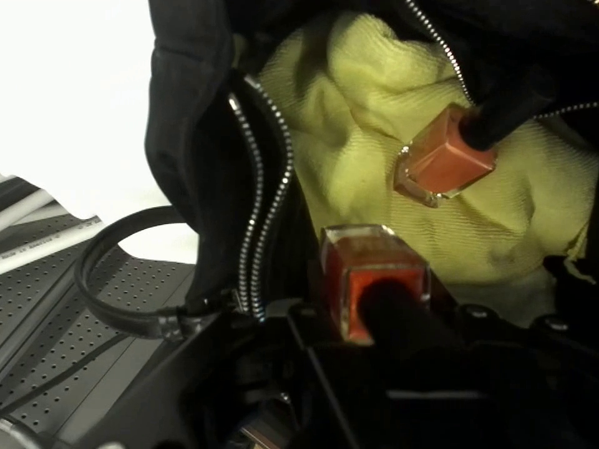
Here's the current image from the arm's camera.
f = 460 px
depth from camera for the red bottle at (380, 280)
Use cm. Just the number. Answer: 14.3
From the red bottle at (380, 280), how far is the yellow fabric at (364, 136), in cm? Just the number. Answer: 10.8
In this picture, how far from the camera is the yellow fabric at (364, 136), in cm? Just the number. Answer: 23.1
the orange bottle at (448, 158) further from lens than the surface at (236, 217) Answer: yes
